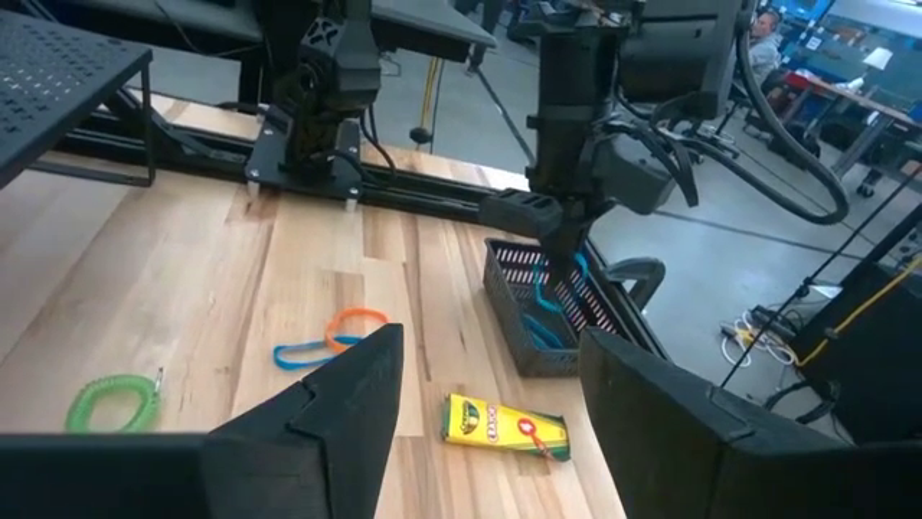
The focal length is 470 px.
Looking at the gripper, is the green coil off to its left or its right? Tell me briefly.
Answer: Left for the green coil.
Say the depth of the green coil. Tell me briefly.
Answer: The depth is 297 millimetres.
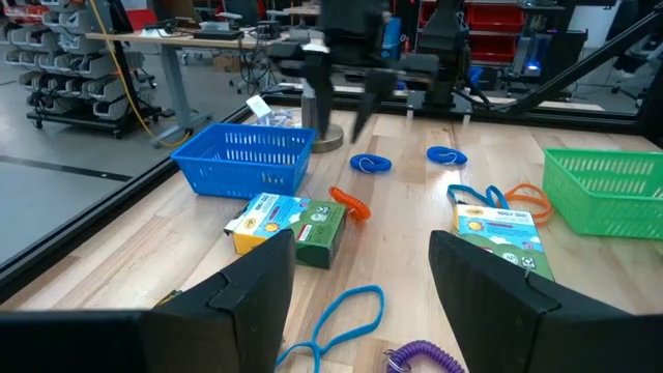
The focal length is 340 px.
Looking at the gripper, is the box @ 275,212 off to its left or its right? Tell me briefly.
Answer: Left for the box @ 275,212.
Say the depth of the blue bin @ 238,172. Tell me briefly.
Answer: The depth is 379 millimetres.
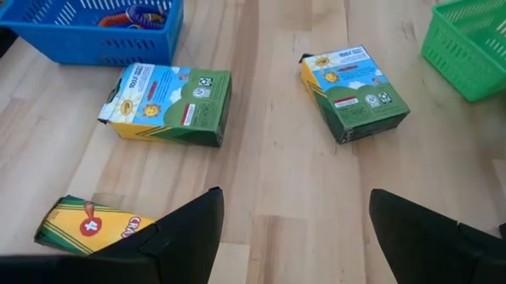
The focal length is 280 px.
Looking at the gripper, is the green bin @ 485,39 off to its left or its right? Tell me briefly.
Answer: Right for the green bin @ 485,39.
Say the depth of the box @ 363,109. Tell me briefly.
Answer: The depth is 260 millimetres.
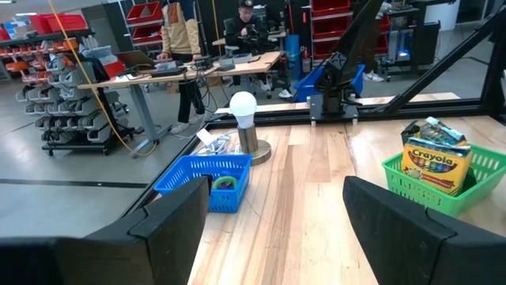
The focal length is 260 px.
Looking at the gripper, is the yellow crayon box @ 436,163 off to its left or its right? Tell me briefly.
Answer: Right for the yellow crayon box @ 436,163.
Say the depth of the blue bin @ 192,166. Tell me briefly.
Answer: The depth is 526 millimetres.
